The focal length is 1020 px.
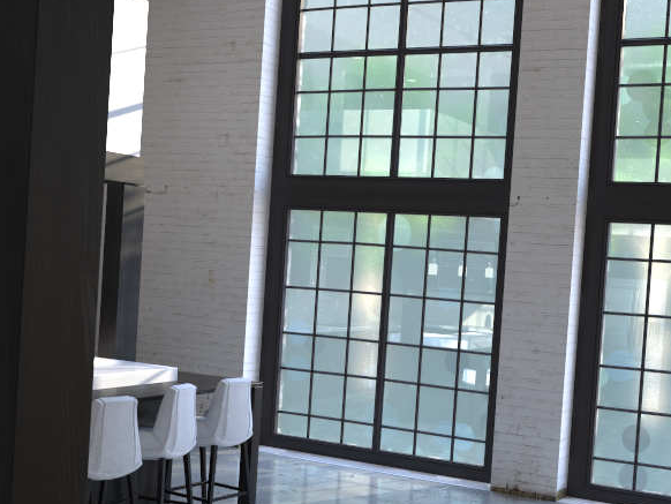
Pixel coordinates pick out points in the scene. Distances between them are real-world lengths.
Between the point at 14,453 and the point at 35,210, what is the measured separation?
37cm

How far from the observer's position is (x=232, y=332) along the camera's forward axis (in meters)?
9.40

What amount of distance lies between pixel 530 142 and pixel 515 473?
8.57 feet

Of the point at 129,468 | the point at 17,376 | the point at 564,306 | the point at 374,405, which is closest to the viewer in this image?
the point at 17,376

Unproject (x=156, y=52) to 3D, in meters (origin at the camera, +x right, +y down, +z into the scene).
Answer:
(-1.70, -1.89, 9.99)

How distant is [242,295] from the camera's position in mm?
9360

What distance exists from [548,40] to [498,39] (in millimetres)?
651

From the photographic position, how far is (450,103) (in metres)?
8.71

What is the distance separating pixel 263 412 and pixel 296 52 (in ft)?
10.9

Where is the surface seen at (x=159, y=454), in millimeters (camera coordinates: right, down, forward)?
(-1034, 1199, 6082)

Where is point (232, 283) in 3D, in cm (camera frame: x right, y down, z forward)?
(-94, 29, 943)

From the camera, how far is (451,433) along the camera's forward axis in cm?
858

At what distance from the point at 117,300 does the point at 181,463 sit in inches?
73.6

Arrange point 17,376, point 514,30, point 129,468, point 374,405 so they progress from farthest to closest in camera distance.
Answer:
point 374,405 → point 514,30 → point 129,468 → point 17,376

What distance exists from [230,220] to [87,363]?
779cm

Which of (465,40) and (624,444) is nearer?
(624,444)

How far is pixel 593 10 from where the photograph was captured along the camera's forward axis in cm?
785

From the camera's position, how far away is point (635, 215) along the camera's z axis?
779 cm

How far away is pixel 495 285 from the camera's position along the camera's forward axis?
27.7 feet

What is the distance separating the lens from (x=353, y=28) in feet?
30.3

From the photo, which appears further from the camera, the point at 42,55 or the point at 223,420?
the point at 223,420

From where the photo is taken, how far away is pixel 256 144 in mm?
9346

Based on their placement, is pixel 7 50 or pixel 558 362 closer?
pixel 7 50
